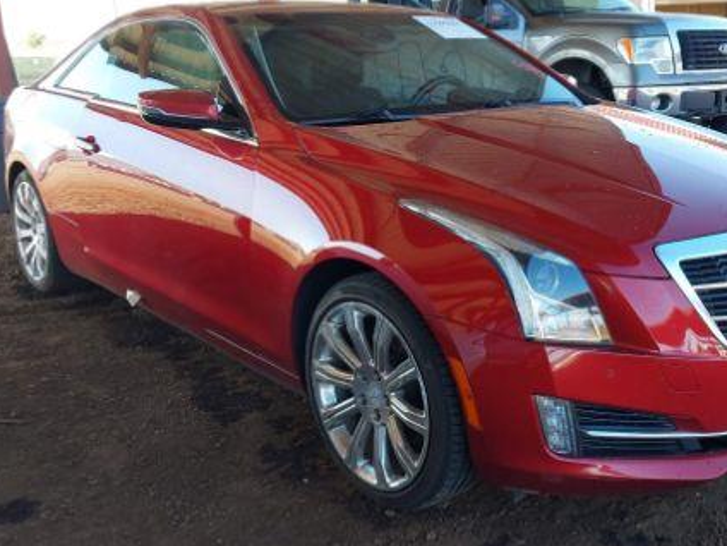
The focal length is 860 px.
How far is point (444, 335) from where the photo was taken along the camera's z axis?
7.73ft

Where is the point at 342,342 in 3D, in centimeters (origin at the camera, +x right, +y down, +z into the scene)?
(-7, 22, 277)

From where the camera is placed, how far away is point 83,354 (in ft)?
13.8

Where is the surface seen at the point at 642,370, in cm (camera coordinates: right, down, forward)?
(71, 25, 215)

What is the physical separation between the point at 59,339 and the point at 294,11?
6.63 feet

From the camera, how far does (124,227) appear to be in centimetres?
382

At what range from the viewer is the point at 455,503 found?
9.11 ft

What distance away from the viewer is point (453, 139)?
2.94 meters

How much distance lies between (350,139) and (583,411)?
4.07ft

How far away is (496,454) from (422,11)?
8.45ft

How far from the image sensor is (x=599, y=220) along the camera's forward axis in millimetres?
2311

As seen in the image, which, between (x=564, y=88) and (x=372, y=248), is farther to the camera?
(x=564, y=88)

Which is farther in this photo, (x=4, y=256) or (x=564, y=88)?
(x=4, y=256)

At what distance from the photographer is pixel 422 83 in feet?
11.8

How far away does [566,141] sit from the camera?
3.00 meters

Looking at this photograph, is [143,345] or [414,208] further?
[143,345]

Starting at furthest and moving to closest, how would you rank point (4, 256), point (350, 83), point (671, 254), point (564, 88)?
point (4, 256)
point (564, 88)
point (350, 83)
point (671, 254)

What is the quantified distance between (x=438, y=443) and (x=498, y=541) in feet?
1.31

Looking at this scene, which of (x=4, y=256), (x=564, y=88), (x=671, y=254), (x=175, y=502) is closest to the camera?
(x=671, y=254)

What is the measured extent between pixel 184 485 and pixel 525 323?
1419 millimetres

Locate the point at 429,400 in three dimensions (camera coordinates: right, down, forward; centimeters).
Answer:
(19, 37, 245)

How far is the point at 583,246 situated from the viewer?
2.22 metres

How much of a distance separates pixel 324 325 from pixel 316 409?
33cm
